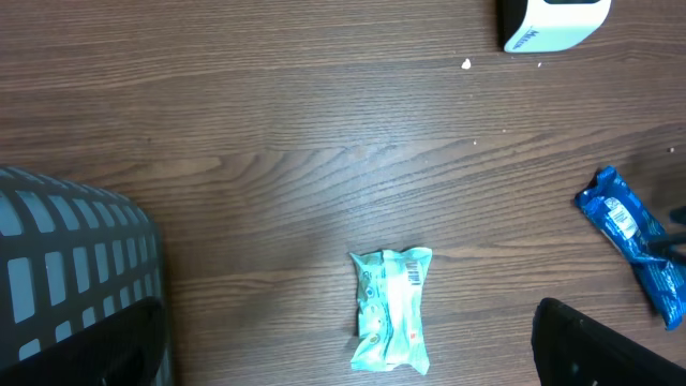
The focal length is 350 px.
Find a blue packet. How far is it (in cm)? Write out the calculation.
Location: (608, 203)
Edge pixels: (626, 258), (664, 230)
Span in pixels = sqrt((664 - 626)^2 + (258 - 230)^2) = 47 px
Physical span ≈ 5.2 cm
Distance from the camera = focal length * physical span / span in pixels = 350 * 5.2 / 47 = 38.7 cm
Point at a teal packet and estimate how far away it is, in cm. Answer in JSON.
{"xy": [391, 271], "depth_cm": 35.3}
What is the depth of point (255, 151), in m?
0.368
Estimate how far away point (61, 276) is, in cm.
17.3
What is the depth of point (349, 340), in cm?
37.5
